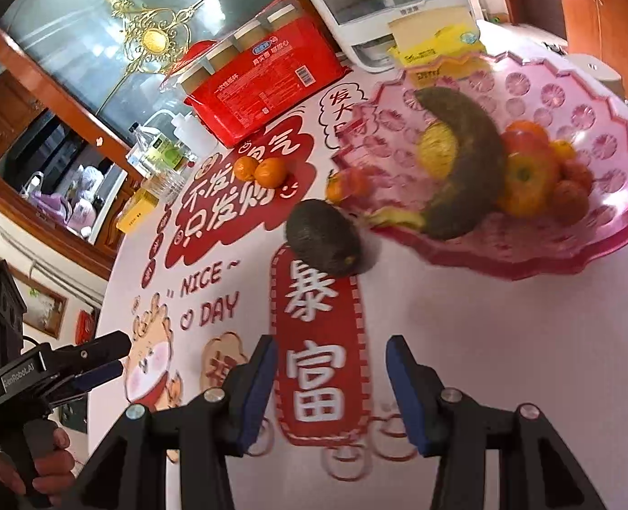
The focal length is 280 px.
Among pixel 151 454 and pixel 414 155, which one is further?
pixel 414 155

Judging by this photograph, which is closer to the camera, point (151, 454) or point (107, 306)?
point (151, 454)

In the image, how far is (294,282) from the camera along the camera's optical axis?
0.279m

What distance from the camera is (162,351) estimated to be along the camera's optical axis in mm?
350

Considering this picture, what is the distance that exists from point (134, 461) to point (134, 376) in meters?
0.442

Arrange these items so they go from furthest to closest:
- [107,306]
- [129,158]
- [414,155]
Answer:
[129,158]
[107,306]
[414,155]

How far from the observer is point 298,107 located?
0.488m

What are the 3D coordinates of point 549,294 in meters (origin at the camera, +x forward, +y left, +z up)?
(0.147, -0.172, -0.027)

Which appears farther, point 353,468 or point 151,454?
point 353,468

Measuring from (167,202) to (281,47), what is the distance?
0.433 meters

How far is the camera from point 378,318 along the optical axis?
21.5 cm

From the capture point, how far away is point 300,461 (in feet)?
0.603

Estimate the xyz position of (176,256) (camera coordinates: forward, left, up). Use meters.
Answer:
(0.448, 0.243, -0.001)

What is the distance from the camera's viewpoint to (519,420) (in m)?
0.052

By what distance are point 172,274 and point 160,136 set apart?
0.422 meters

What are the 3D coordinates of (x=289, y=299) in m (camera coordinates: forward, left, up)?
(0.271, 0.024, -0.044)

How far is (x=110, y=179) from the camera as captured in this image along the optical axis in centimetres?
145.2

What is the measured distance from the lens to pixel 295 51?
0.408 m

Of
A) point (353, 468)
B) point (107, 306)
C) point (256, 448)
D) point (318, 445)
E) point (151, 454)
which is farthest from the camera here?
point (107, 306)

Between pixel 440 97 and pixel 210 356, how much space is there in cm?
34.4

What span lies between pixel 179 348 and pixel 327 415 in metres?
0.235

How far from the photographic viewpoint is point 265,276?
0.997 feet

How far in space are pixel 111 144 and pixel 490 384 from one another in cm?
100.5
